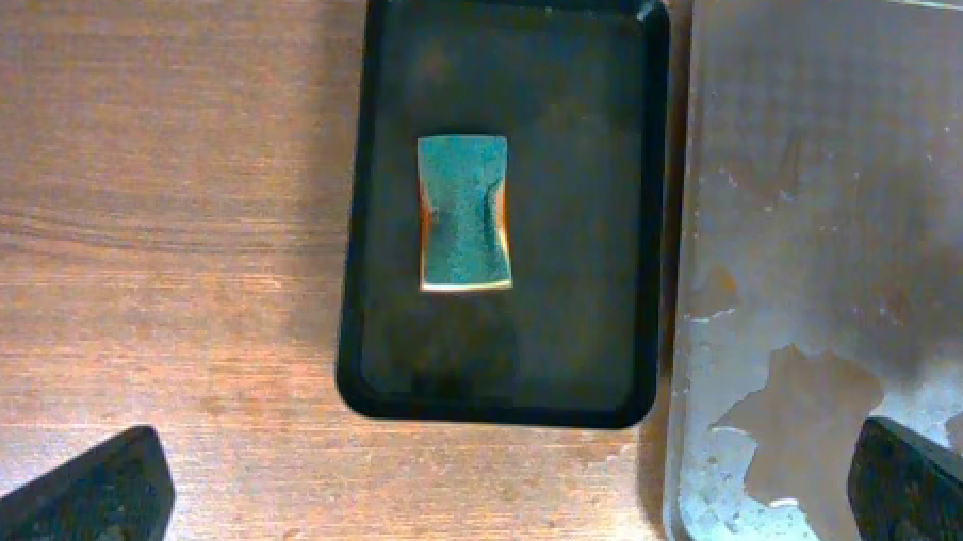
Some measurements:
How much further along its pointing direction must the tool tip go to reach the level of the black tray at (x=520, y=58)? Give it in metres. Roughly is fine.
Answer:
0.39
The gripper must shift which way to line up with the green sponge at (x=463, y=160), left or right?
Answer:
left
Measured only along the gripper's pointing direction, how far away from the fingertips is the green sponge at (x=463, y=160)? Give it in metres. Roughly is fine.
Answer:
0.32
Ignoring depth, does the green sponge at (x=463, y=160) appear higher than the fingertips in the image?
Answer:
yes
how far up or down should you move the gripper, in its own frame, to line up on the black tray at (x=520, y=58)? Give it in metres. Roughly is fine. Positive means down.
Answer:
0.04
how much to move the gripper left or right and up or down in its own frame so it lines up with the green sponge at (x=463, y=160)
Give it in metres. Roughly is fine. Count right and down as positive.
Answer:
-0.03, 0.08
